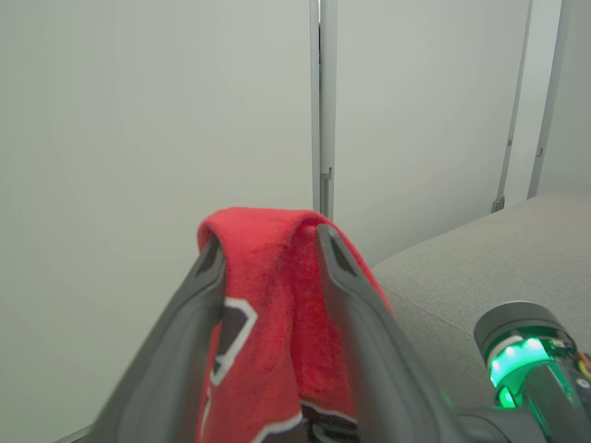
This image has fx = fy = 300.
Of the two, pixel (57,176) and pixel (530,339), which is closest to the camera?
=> Pixel (530,339)
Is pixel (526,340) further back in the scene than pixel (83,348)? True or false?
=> False
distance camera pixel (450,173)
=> 117.0 centimetres
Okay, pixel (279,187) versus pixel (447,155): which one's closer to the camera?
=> Pixel (279,187)
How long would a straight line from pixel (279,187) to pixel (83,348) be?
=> 52.5 centimetres
